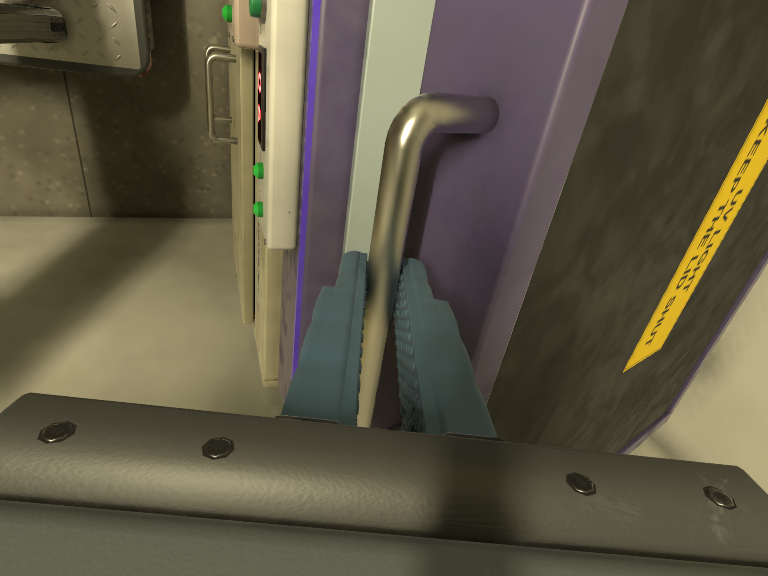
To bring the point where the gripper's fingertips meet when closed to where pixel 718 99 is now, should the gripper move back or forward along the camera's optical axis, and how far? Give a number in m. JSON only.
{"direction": "forward", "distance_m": 0.036}

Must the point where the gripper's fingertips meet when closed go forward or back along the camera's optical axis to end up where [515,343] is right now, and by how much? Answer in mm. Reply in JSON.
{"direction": "forward", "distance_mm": 29}

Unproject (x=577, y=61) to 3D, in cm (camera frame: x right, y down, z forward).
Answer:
(6.5, -7.6, 14.9)

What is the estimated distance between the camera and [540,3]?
151mm

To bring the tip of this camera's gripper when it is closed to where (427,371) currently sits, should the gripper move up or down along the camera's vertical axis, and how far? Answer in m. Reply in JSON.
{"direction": "down", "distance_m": 0.027}

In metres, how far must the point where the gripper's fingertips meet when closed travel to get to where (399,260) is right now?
0.032

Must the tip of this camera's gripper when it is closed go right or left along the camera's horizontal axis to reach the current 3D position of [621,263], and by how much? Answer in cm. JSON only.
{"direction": "right", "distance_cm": 14.8}

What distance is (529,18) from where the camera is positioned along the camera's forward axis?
15.5cm

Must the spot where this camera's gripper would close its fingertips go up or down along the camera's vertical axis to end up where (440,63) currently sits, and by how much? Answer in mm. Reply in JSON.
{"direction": "up", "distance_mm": 92}

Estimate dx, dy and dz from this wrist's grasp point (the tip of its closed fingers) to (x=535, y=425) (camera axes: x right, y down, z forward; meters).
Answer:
(0.113, 0.105, 0.117)

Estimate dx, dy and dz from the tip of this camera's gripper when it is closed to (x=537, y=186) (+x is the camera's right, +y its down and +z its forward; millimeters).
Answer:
(60, -35, -38)

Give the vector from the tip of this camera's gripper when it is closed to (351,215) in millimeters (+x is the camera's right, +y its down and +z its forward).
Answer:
(-29, -63, 205)

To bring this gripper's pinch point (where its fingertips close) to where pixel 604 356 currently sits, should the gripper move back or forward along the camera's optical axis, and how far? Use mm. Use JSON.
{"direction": "forward", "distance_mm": 138}

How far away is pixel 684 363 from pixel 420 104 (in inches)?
23.13

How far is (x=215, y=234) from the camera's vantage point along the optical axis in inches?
47.55

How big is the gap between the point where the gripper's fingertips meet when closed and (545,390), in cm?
16.3

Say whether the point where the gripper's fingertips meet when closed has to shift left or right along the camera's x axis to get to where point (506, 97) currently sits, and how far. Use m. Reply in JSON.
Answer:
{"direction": "right", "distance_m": 0.048}

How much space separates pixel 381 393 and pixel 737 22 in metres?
0.269

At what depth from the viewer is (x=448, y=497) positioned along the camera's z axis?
0.218 feet

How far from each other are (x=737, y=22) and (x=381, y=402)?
0.898 feet
